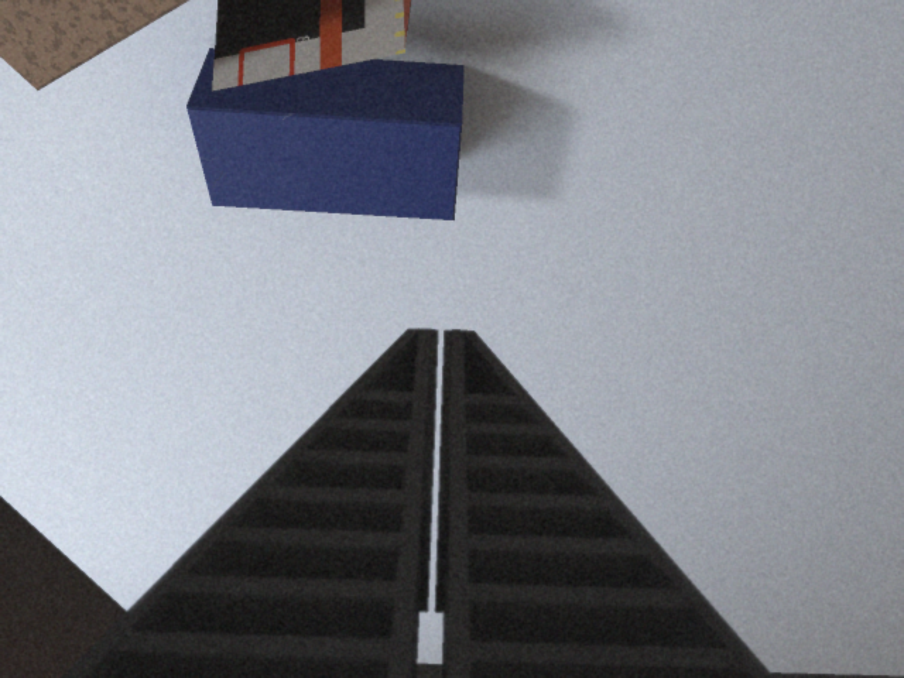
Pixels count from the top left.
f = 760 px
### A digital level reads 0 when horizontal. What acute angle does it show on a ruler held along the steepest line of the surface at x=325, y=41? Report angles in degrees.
70

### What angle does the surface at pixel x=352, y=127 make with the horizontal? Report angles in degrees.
1

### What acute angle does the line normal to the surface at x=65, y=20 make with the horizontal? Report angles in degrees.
90

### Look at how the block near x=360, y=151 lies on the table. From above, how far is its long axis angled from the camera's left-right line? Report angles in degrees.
3

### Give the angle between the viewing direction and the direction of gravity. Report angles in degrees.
52

